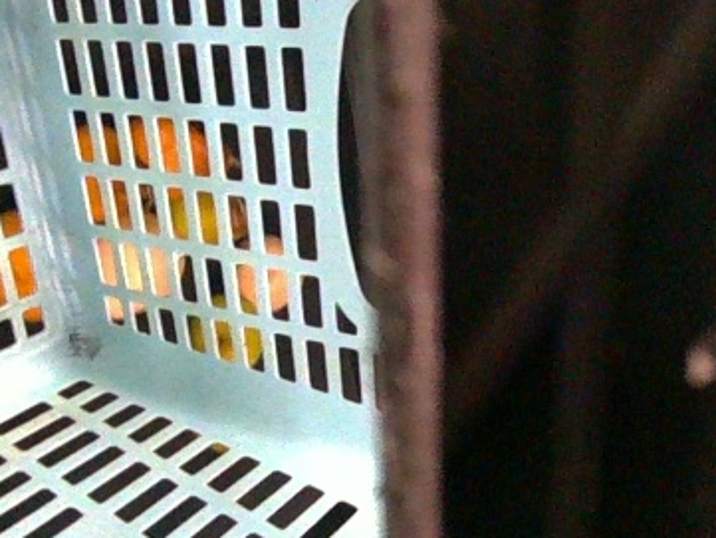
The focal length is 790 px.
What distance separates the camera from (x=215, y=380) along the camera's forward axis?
31.7cm

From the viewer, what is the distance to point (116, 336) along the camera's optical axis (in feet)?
1.152

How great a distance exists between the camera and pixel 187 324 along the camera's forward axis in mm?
326

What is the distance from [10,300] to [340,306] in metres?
0.141

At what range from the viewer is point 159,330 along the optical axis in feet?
1.101

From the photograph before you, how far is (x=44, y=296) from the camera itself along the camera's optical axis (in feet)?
1.118

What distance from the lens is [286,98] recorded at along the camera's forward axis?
26.9 centimetres

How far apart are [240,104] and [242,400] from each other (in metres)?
0.112

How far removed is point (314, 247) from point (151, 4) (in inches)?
3.91

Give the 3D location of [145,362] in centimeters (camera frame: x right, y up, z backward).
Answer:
(-8.8, -3.9, -34.0)

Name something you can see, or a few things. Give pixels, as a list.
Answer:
- dark blurred bar (623, 265)

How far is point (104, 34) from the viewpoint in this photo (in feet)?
0.947

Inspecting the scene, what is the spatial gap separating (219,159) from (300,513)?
12.9cm

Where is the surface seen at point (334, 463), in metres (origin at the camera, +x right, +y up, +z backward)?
(-0.008, -0.070, -0.286)

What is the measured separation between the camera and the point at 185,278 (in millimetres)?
318
